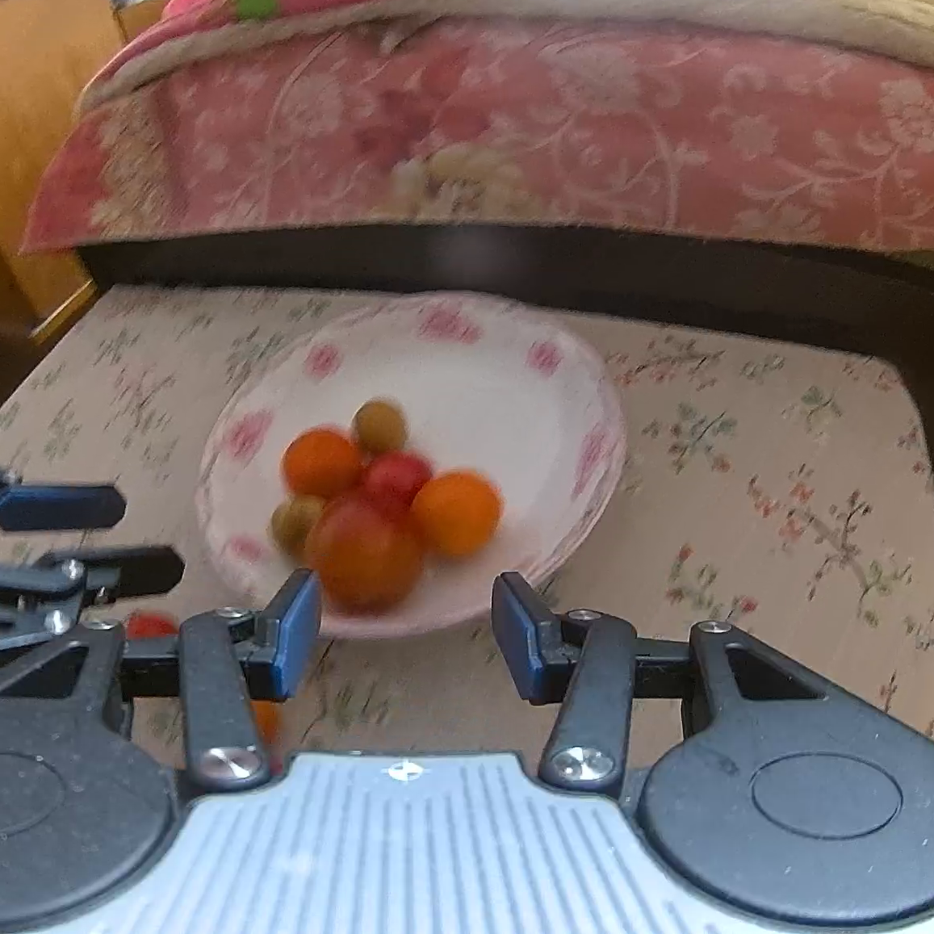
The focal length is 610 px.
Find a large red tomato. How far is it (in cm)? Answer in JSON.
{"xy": [365, 553], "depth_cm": 19.8}
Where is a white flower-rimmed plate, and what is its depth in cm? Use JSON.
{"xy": [500, 392], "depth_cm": 27.9}
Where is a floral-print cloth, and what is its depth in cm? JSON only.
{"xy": [772, 502], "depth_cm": 21.5}
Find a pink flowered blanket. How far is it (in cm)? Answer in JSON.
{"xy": [320, 79], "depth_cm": 30.0}
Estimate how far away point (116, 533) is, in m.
0.289
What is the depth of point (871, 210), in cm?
20.1
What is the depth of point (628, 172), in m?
0.255
